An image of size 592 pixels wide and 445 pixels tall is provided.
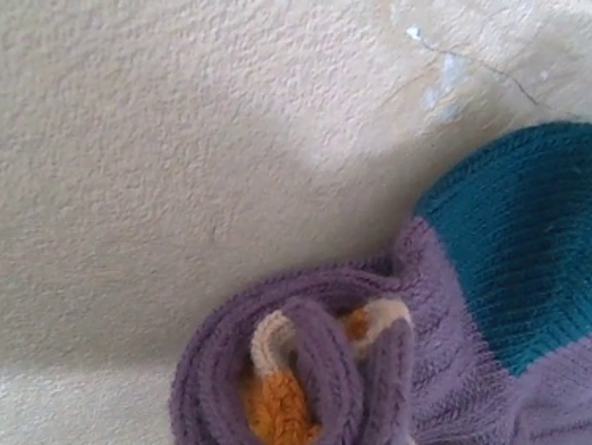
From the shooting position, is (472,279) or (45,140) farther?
(472,279)

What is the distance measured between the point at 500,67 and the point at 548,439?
0.284 feet

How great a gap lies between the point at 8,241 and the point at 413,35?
6.2 centimetres

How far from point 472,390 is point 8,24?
0.09 meters

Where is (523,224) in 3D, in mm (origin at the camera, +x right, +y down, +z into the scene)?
(37, 0, 102)

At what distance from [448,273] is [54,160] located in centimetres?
6.1

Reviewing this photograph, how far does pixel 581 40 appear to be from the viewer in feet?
0.33

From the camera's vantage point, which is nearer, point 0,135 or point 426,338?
point 0,135

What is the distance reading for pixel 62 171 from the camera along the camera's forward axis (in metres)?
0.08

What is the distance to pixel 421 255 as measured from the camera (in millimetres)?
96

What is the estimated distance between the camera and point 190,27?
7.7 cm

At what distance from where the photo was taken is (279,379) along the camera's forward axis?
83mm

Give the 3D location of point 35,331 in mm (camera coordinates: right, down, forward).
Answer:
(-38, 16, 88)

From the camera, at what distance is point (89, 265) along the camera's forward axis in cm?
8.6

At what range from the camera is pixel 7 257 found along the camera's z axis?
0.08 metres

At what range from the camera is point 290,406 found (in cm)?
8.1

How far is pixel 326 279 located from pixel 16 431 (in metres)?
0.06

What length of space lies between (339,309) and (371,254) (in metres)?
0.01

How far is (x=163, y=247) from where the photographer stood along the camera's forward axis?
9.0 centimetres

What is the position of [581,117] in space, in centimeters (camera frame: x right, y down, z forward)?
(5.0, -1.8, 11.0)
